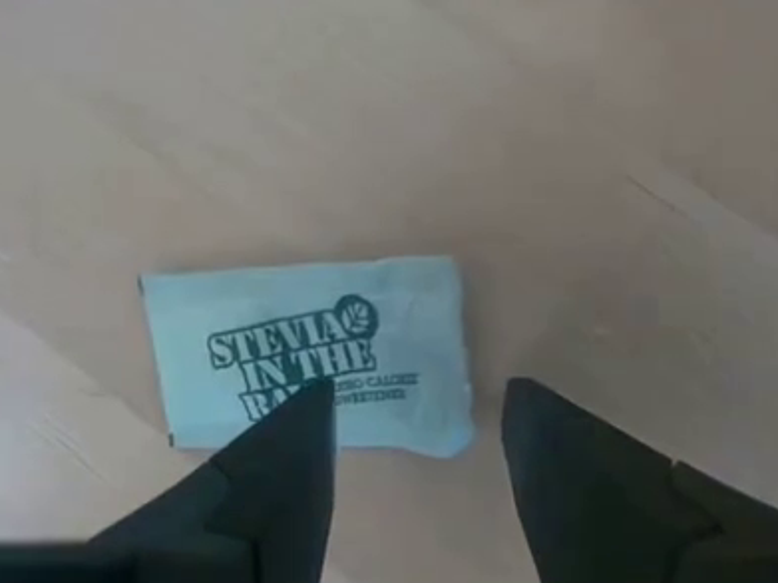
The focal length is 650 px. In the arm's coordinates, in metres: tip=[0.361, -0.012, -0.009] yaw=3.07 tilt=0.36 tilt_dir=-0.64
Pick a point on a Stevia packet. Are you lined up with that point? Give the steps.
Stevia packet: at (309, 355)
Going straight down, the gripper lands at: (435, 414)
Error right in the image ≈ -0.023 m
Error up in the image ≈ 0.009 m
Image right, in the arm's axes = (cos(yaw), sin(yaw)) = (cos(3.07), sin(3.07)) = (-0.997, 0.072)
Image up, in the arm's axes = (-sin(yaw), cos(yaw)) = (-0.072, -0.997)
Move = error right × image right + error up × image up = -0.023 × (-0.997, 0.072) + 0.009 × (-0.072, -0.997) = (0.022, -0.011) m
Goal = tip + move = (0.361, -0.012) + (0.022, -0.011) = (0.383, -0.023) m
Length of the move = √(0.022² + (-0.011)²) = 0.025 m
Lined up (within 0.02 m)? 0.025 ≥ 0.02, so no
